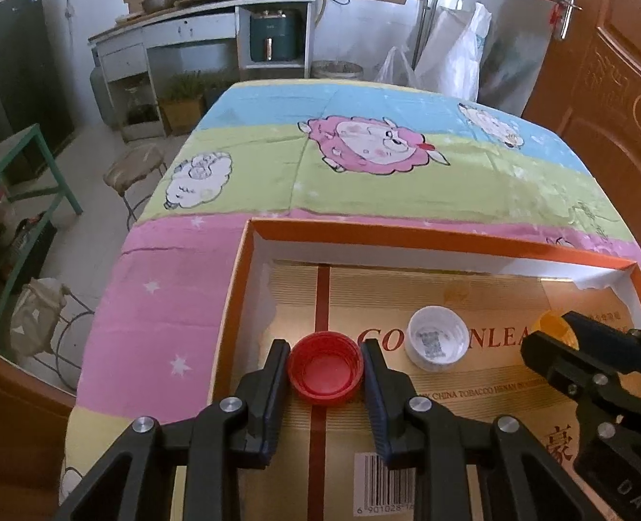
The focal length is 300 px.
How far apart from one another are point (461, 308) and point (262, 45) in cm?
152.7

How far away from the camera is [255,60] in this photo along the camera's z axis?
3.998 feet

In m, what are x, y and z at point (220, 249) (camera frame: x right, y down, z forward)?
(-0.058, -0.007, 0.166)

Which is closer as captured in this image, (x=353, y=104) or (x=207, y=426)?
(x=207, y=426)

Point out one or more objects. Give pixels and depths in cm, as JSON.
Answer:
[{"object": "red plastic bottle cap", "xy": [325, 372], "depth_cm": 11.5}, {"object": "orange-rimmed shallow cardboard box", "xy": [425, 235], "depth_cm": 14.0}, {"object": "cartoon-sheep cloth", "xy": [353, 185], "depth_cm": 20.9}]

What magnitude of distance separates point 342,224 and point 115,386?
0.460ft

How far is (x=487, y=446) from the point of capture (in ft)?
0.193

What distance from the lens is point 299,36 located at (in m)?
1.130

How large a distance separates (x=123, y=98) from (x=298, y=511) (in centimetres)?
197.6

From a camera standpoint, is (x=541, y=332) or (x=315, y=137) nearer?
(x=541, y=332)

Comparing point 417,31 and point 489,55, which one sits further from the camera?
point 417,31

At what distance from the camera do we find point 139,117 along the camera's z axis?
1401 millimetres

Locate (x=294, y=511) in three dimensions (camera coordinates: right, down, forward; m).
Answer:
(-0.011, 0.098, 0.084)

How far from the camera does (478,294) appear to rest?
0.151 m

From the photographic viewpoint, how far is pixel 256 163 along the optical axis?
223 mm

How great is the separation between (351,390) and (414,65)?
5.666ft

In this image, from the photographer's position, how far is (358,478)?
93 mm

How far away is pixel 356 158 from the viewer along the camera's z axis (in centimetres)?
23.1
